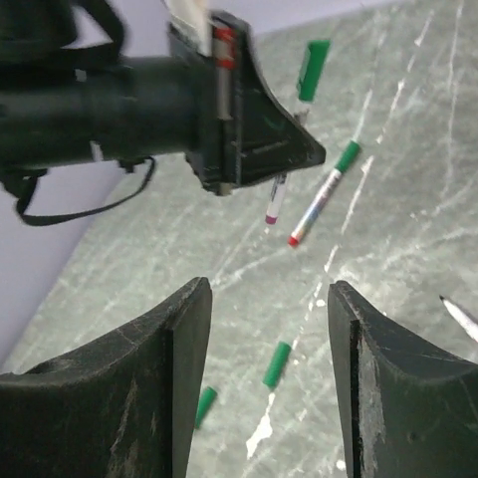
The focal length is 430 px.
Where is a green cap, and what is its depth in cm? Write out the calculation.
Pixel: (318, 47)
Endpoints: (302, 101), (320, 40)
Size in pixels = √((320 - 302)² + (101 - 40)²) = 64 px
Physical size ≈ 4.0 cm
Depth = focal length · physical size / size in pixels = 430 · 4.0 / 64 = 26.9 cm
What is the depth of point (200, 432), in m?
0.42
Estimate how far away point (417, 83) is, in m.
0.50
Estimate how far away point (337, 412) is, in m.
0.35
